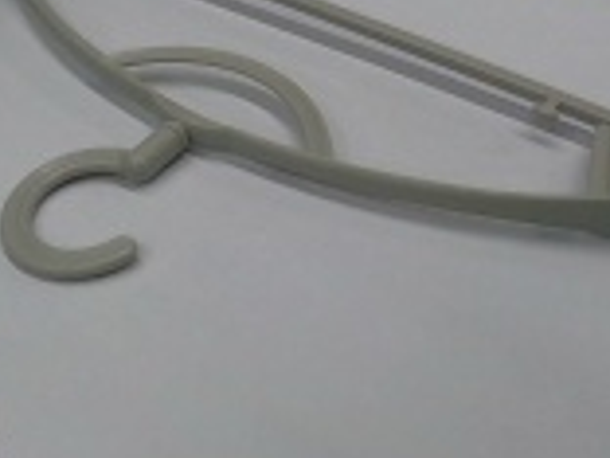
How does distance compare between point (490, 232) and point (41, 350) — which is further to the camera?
point (490, 232)

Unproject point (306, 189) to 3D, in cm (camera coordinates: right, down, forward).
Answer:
(0.1, -1.5, 32.2)

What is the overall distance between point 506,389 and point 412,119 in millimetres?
135

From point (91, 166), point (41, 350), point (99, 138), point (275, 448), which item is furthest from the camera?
point (99, 138)

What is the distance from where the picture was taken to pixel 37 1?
1.321 feet

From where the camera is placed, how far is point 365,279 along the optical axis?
289 mm

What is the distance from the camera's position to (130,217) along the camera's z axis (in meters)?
0.312

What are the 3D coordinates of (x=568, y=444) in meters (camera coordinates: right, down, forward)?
(0.075, 0.061, 0.242)

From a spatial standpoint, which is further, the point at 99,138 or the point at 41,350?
the point at 99,138

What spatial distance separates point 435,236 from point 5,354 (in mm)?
150

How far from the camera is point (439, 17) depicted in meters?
0.408

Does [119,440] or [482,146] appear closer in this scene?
[119,440]

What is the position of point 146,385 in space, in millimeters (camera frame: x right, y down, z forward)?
(-48, 48, 258)

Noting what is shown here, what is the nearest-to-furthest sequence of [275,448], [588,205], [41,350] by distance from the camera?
[275,448], [41,350], [588,205]

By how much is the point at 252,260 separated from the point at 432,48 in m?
0.133

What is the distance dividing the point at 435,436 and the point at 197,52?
20.4 cm

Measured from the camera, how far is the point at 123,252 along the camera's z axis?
292 mm

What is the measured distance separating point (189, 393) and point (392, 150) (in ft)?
0.441

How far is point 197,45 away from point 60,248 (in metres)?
0.139

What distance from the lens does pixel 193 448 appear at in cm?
24.2

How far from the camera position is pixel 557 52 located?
385mm

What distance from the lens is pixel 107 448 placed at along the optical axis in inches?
9.53

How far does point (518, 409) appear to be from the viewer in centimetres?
25.1
